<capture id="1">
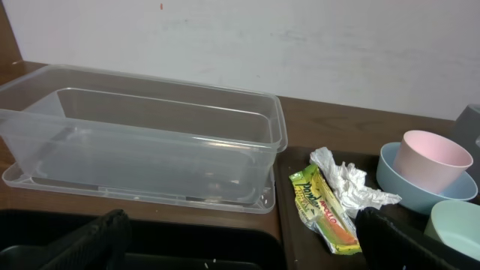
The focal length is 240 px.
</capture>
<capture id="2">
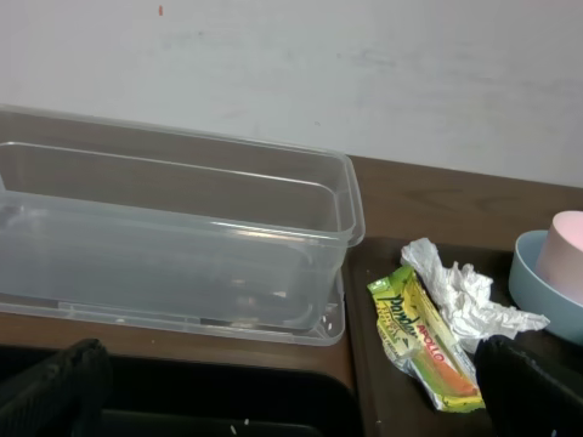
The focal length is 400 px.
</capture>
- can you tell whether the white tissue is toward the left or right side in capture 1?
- right
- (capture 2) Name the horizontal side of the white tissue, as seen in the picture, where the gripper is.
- left
